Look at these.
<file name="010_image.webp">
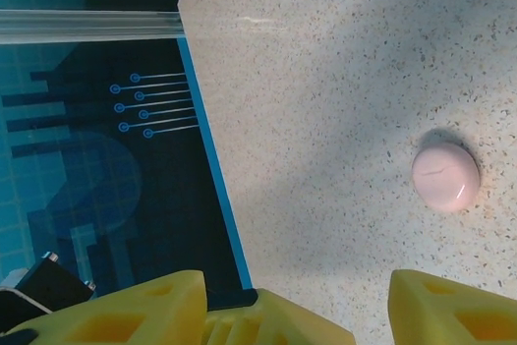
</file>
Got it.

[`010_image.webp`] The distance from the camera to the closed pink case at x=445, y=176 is 0.26 meters.
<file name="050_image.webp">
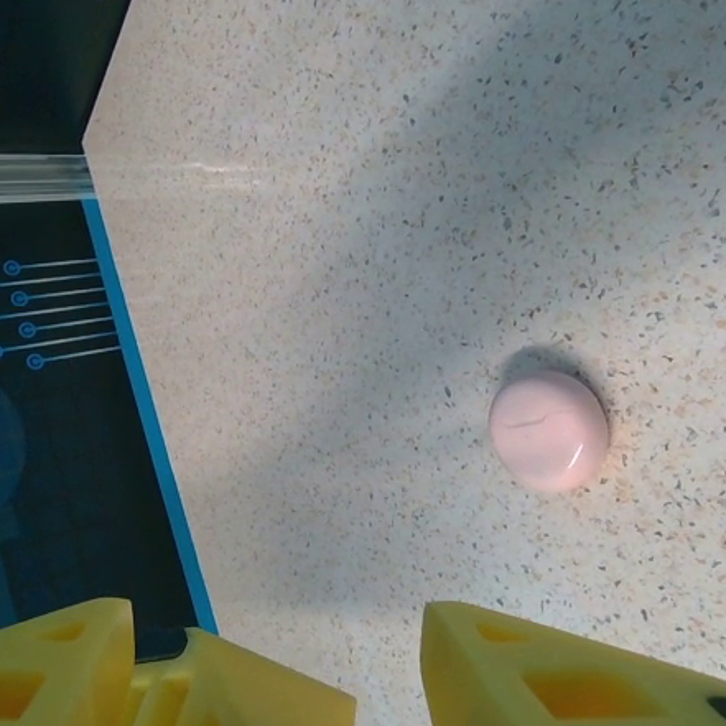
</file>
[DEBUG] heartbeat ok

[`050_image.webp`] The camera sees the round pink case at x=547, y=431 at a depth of 0.25 meters.
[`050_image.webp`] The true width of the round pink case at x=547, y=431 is 0.05 meters.
